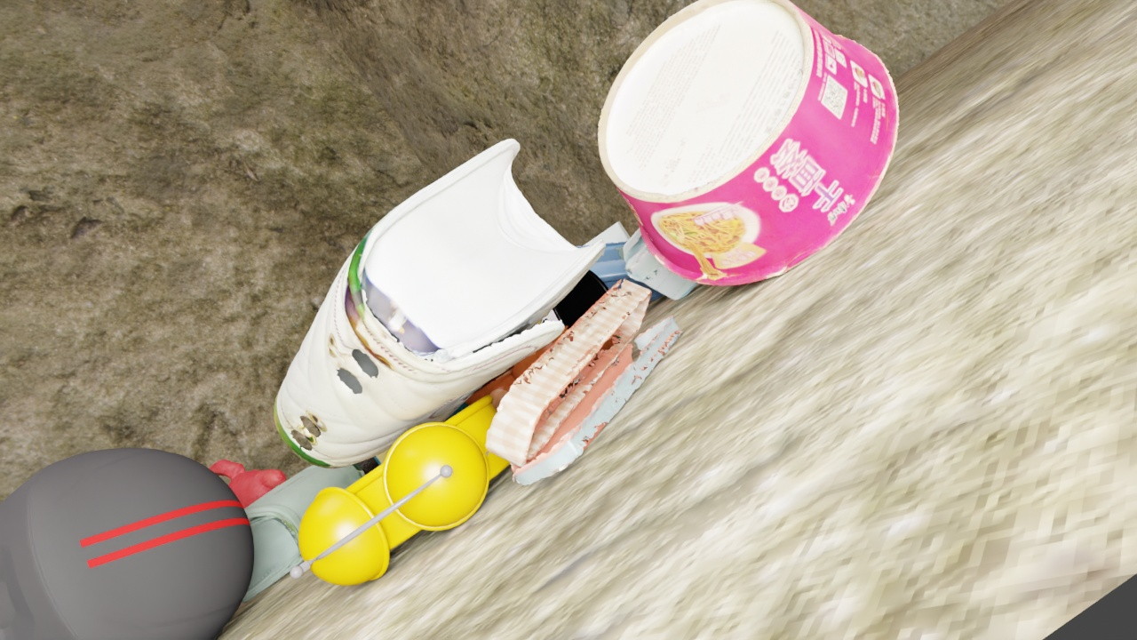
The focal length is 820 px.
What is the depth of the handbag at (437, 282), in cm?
45.1
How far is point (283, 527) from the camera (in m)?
0.71
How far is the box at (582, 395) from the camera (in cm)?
44.1
